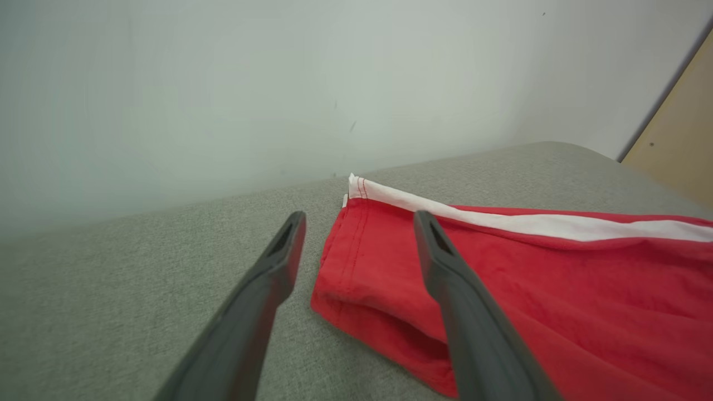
[request] Guess how far the point at 208,341 is from the lens. Give it in cm.
[reply] 5.8
[request] What's the distance from my viewpoint to the point at 241,51 (cm)?
[reply] 31.5
[request] Which object, the point at 110,72 or the point at 626,208, has more distance to the camera?
[reply] point at 626,208
[request] I'm checking: the point at 108,173 further than 10 cm from the camera? (yes/no)
[reply] yes
